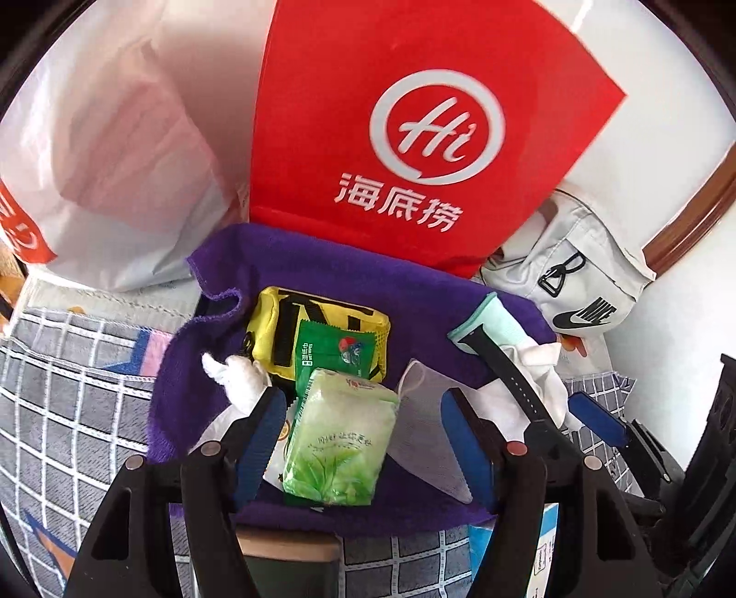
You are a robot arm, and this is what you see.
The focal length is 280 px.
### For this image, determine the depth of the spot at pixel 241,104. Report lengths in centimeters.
approximately 17.9 centimeters

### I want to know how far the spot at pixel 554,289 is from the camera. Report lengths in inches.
approximately 10.6 inches

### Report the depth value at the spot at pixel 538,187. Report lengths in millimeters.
approximately 172 millimeters

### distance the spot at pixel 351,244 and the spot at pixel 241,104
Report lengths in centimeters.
approximately 17.1 centimeters

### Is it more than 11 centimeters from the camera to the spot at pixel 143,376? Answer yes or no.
yes

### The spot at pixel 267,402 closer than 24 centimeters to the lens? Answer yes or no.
yes

